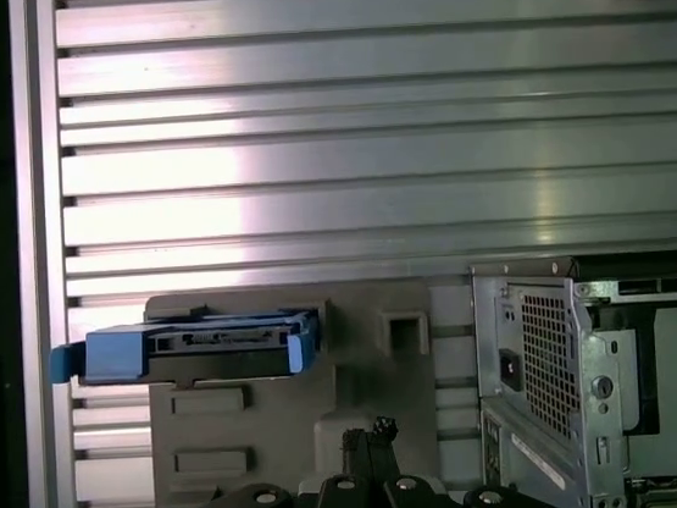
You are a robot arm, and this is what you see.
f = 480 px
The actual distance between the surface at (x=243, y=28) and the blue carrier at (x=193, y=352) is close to 28 cm.
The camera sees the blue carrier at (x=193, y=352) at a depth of 22 cm.
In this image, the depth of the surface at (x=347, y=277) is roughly 38 cm.
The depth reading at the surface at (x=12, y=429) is 117 cm.
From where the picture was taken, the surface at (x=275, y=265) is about 38 cm away.
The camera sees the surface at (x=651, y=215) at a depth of 38 cm.
